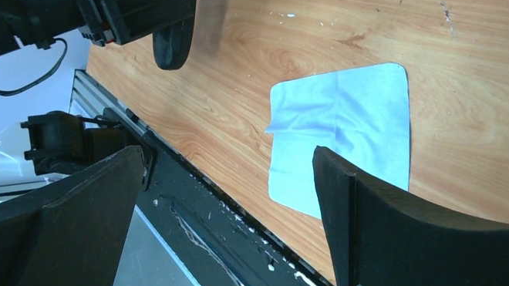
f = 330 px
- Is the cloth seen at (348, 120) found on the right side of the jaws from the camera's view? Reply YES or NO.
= YES
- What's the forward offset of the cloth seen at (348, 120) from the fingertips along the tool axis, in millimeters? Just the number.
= 93
